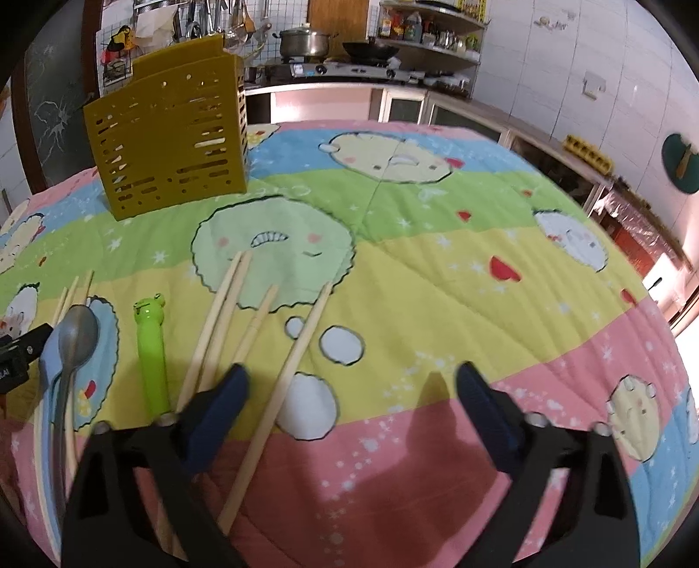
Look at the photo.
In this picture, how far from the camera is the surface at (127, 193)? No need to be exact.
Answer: about 18 centimeters
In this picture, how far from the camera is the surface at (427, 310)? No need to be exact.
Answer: about 15 centimeters
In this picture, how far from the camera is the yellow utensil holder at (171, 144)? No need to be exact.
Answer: about 17 centimeters
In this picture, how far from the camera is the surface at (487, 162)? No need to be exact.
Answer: about 31 centimeters
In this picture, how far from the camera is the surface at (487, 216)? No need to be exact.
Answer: about 21 centimeters
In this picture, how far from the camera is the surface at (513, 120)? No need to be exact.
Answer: about 110 centimeters
